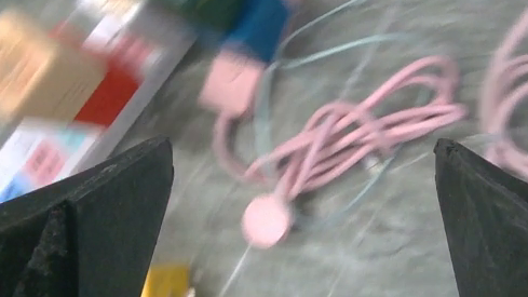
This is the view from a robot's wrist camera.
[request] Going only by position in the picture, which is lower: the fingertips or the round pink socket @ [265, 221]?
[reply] The round pink socket @ [265, 221].
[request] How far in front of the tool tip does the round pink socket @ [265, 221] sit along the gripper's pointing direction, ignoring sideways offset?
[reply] 67 mm.
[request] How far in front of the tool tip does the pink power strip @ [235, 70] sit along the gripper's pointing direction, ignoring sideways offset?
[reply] 182 mm.
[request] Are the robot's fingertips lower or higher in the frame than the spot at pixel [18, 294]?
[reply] Higher.
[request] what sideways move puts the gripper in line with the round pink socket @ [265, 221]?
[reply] Left by 35 mm.
